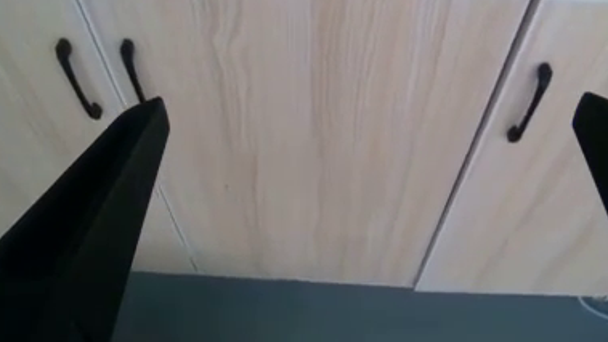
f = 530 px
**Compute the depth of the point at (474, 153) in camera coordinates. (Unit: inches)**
27.7

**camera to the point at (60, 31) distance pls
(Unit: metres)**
0.572

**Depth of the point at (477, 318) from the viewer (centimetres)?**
109.5

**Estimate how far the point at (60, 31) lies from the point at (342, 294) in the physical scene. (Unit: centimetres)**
77.5

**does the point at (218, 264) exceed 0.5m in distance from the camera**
Yes

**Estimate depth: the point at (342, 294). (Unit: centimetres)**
112.7

